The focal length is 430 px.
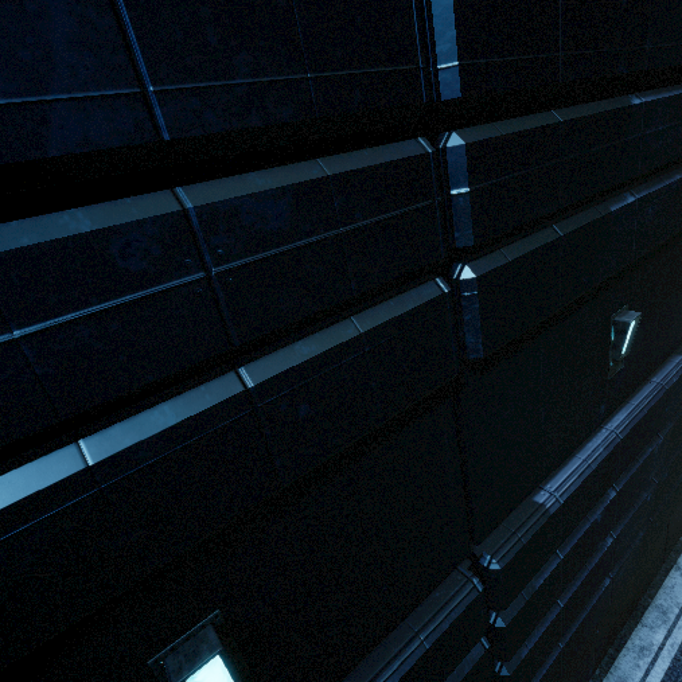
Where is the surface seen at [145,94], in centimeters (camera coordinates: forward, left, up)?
(174, 76, 97)

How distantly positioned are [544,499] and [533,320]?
248 centimetres

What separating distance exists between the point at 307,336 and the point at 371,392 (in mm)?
595

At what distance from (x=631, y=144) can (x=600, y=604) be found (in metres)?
6.84

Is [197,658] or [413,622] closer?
[197,658]

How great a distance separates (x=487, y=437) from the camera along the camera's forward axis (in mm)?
4071

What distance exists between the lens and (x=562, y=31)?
3031mm

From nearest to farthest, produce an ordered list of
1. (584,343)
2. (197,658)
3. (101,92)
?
(101,92) → (197,658) → (584,343)

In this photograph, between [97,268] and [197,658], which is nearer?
[97,268]

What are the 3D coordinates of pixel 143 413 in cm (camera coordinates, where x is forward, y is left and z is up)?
(211, 92, -34)

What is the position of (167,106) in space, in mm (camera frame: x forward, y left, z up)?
(1791, 694, 950)

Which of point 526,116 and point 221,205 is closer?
point 221,205

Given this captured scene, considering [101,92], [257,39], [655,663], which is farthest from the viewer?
[655,663]

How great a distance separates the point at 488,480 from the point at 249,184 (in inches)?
143

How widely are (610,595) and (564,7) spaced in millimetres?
8183

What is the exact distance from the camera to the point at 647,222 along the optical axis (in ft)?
15.0

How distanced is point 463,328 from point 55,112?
2714 mm

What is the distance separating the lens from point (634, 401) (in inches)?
238

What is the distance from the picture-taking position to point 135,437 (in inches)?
80.7

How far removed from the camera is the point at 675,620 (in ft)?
28.0

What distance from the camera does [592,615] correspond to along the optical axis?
257 inches

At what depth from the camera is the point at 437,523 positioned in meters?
3.92

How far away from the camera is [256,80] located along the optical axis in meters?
1.95
